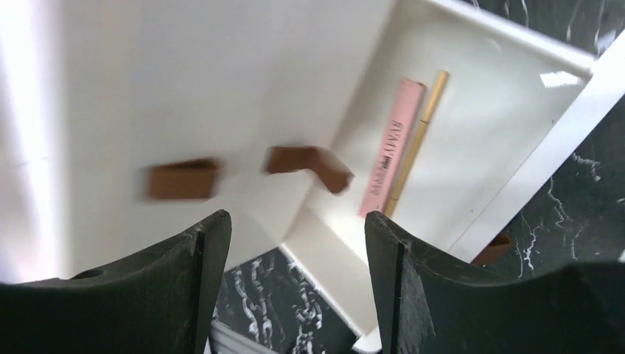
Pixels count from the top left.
required lateral move for the slim gold stick = right
jaw tips to the slim gold stick forward along the gripper's pointing direction (inches) = 5.7
